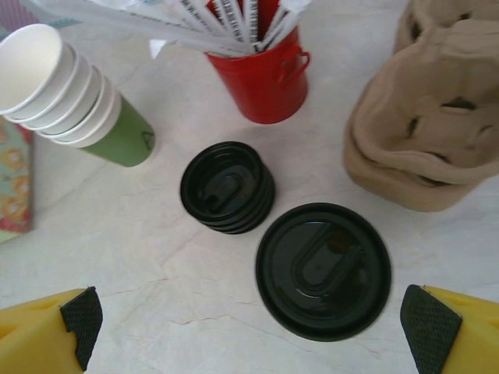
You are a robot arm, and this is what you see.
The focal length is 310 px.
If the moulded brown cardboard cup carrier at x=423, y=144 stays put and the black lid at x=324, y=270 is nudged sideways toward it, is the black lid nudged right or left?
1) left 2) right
2)
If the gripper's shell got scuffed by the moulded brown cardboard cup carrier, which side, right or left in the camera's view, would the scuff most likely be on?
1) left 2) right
2)
